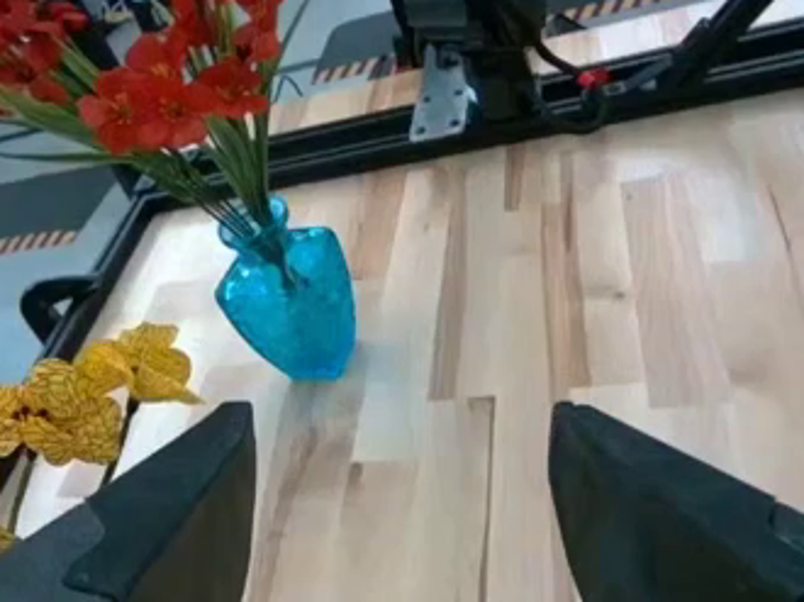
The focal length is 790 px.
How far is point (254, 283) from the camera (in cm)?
50.0
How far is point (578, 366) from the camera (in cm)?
48.1
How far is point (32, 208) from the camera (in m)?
3.037
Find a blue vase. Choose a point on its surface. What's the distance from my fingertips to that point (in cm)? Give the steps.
Where the fingertips would meet: at (406, 435), depth: about 11.0 cm
Blue vase: at (286, 288), depth: about 50.0 cm
Ahead = object depth - fingertip depth = 50.0 - 11.0 = 39.0 cm
Right of the fingertips: about -4.0 cm
Down from the fingertips: about -2.4 cm
Total distance = sqrt(ahead^2 + right^2 + down^2) = sqrt(39.0^2 + (-4.0)^2 + (-2.4)^2) = 39.3 cm
